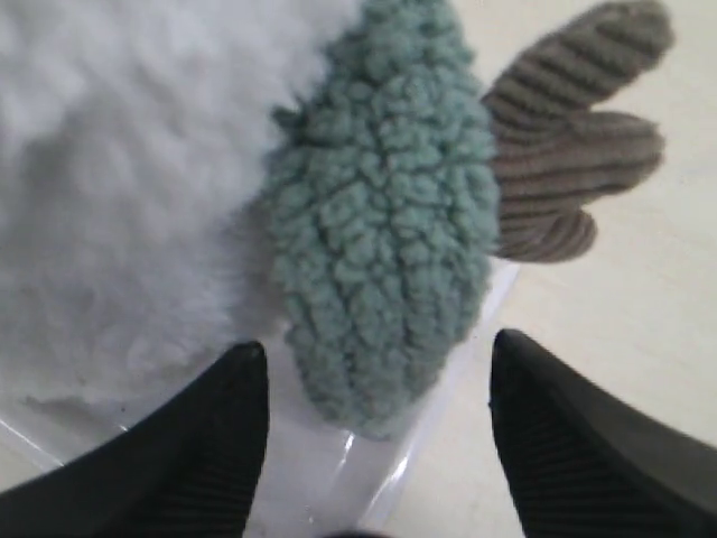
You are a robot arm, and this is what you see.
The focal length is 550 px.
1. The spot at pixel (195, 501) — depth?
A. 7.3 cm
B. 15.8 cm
A. 7.3 cm
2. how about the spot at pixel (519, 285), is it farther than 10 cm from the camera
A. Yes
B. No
A. Yes
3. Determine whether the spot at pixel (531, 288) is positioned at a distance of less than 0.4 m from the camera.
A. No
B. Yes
B. Yes
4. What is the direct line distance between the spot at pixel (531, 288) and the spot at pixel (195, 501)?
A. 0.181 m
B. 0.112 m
A. 0.181 m
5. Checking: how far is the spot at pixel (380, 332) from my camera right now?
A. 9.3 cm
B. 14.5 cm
A. 9.3 cm
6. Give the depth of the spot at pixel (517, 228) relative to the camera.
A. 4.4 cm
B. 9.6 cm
B. 9.6 cm
